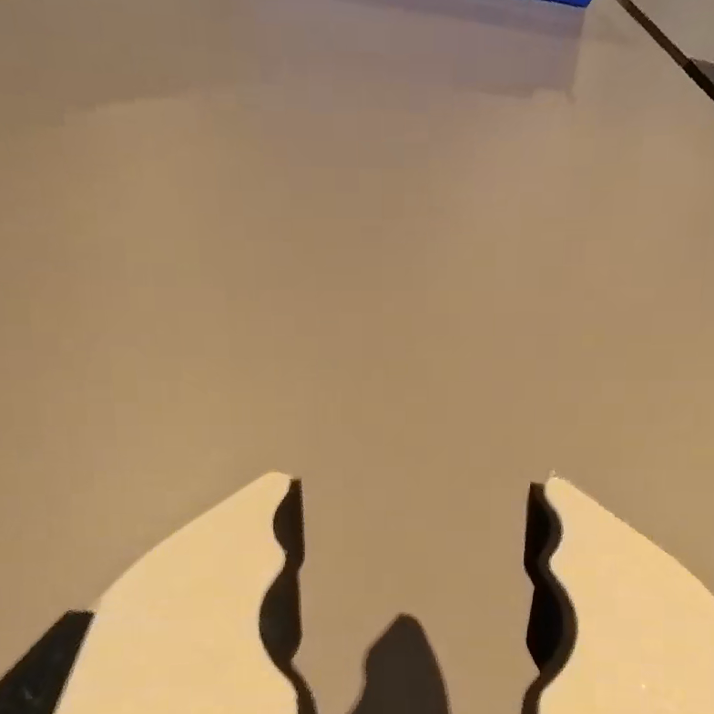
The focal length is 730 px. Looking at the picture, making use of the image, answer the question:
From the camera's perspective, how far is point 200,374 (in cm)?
24.8

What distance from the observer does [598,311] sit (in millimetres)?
333

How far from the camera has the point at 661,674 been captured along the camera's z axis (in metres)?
0.073

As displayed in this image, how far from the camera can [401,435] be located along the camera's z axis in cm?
24.6

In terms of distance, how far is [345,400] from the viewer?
25.3 cm

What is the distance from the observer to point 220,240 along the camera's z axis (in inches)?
12.09
